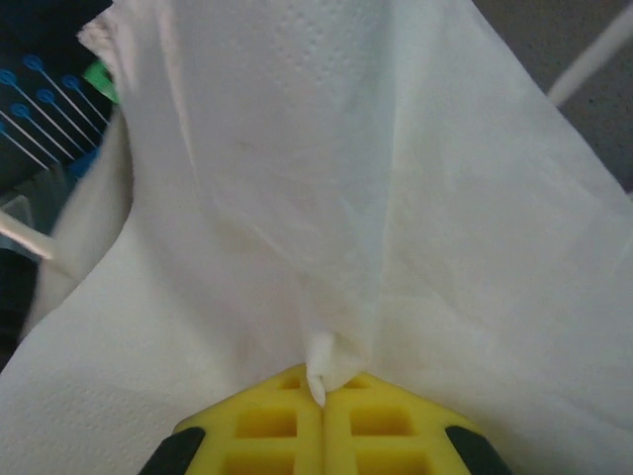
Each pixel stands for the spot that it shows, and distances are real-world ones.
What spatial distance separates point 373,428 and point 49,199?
60.2cm

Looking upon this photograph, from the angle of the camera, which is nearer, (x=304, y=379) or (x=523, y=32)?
(x=304, y=379)

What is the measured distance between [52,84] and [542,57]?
617 millimetres

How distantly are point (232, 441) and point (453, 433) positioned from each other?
3.5 centimetres

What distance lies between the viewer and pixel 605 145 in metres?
0.383

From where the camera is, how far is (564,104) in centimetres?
42.0

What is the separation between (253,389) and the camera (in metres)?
0.077

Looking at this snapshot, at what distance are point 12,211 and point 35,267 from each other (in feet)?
0.965

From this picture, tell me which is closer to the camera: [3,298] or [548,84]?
[3,298]

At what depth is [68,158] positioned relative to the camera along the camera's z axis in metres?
0.572

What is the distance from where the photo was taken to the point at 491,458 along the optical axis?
5.5 centimetres

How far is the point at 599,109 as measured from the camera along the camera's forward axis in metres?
0.407

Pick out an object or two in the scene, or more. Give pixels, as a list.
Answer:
- white paper napkin (326,198)

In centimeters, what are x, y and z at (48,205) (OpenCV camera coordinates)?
(-36.6, -4.9, 52.1)

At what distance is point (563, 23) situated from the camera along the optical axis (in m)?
0.486

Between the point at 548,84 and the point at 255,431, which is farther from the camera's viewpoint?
the point at 548,84

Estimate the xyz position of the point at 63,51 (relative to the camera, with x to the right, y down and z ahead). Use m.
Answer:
(-0.319, -0.238, 0.480)

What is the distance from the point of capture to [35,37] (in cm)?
45.7
